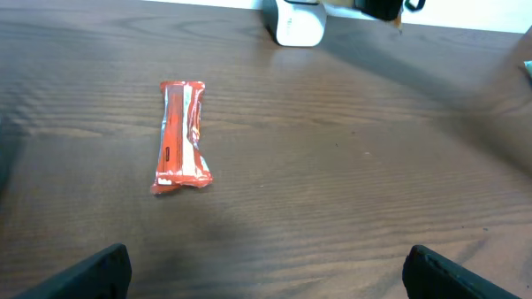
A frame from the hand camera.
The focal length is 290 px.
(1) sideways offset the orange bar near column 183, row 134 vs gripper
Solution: It's 3.0 inches to the left.
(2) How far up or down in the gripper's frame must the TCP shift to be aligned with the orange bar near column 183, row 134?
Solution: You'd move 1.0 inches down.
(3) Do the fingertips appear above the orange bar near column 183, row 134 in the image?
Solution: No.
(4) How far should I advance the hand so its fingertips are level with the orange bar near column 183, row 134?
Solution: About 7.2 inches, forward only.
